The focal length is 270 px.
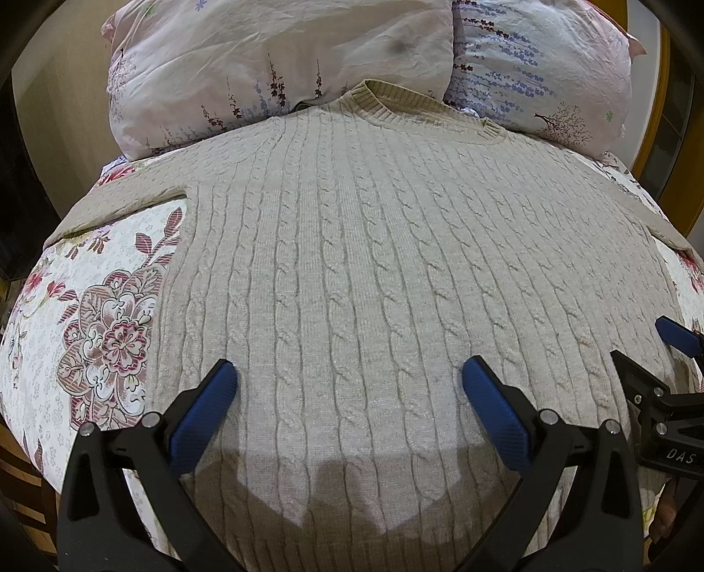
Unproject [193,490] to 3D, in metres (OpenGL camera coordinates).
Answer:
(-0.066, -0.084, -0.075)

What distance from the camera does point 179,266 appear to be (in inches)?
5.65

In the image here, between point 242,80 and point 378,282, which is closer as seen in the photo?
point 378,282

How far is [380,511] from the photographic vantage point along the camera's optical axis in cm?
7.6

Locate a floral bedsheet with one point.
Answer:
[101,335]

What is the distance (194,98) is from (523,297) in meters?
0.40

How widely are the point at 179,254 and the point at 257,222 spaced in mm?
57

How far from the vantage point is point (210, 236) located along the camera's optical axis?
0.16 metres

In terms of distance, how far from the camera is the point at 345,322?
0.12 meters

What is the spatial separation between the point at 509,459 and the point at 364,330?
0.08 meters

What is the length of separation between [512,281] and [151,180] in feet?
1.13

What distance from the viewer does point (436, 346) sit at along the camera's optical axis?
0.12m

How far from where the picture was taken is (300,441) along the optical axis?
94mm

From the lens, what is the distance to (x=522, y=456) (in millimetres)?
57

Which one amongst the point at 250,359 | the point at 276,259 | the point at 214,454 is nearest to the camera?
the point at 214,454

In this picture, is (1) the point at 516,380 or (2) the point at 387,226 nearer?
(1) the point at 516,380

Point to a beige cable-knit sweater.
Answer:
(374,273)

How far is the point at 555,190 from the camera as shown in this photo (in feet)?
0.68

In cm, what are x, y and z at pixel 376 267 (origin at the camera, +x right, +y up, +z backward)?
(1.3, 1.2, -14.4)
